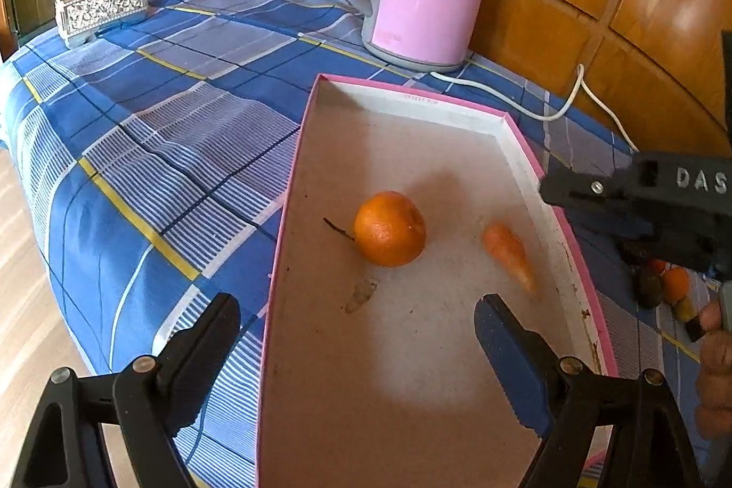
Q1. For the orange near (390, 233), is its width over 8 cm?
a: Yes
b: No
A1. b

